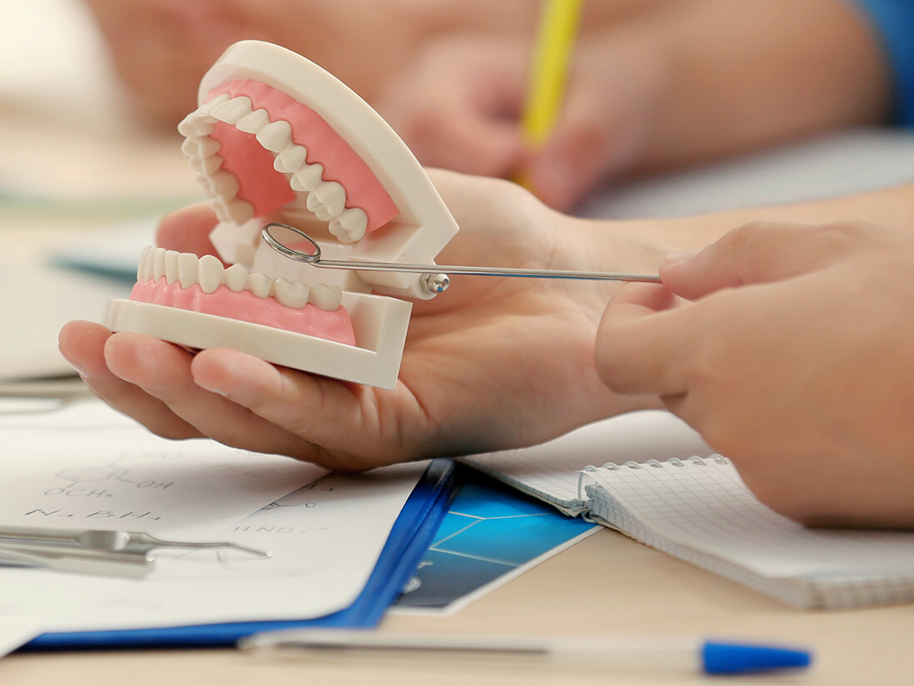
**Check which of the dental jaw model at (x=308, y=190) and the blue pen at (x=533, y=649) is farther from the camera.**
dental jaw model

**how long is the blue pen at (x=533, y=649)
Measure in inches. Number only.**
5.1

**how far away is the stainless steel dental probe at (x=428, y=272) from the camera in this shot
Measure in inches. Number only.**
21.6

**Please compute the straight-line distance between the blue pen at (x=533, y=649) and the stainless steel dental probe at (x=428, y=272). Measure in inches. Number only.**
5.3

